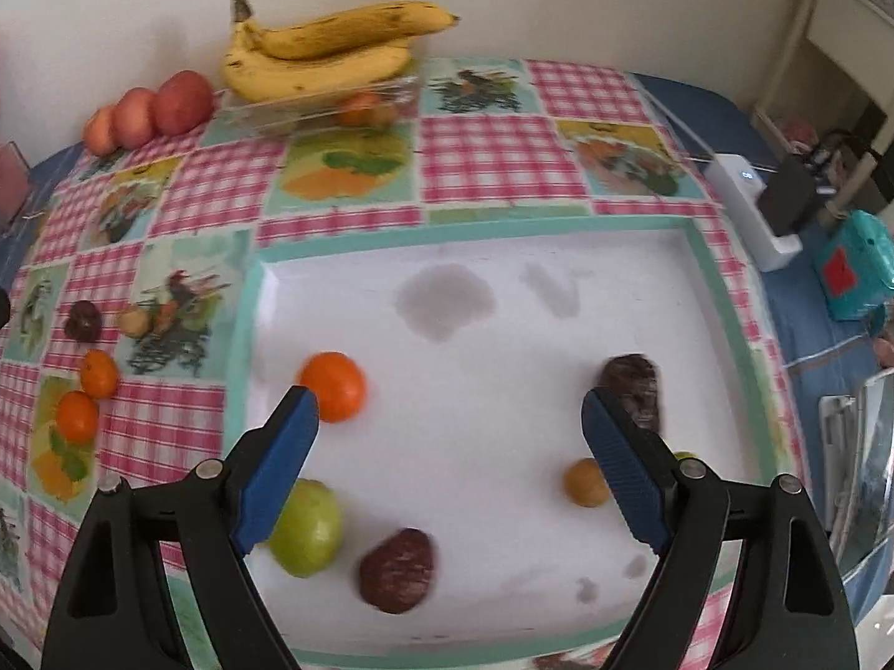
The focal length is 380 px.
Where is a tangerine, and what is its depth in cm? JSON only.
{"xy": [334, 386], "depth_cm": 17.4}
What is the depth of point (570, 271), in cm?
23.8
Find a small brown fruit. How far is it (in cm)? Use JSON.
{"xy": [585, 481], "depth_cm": 15.5}
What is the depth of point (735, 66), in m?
0.367
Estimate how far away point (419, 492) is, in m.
0.174
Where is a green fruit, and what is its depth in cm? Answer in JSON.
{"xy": [307, 528], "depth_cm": 13.7}
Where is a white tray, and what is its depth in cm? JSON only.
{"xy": [717, 271], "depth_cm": 20.6}
